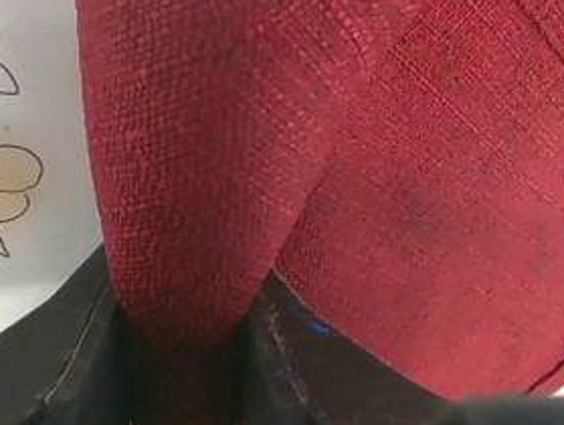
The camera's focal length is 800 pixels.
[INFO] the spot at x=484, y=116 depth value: 162mm
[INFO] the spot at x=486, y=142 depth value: 168mm
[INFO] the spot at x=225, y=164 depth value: 102mm
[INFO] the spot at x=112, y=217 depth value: 110mm
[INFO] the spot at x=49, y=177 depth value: 130mm
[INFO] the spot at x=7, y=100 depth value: 118mm
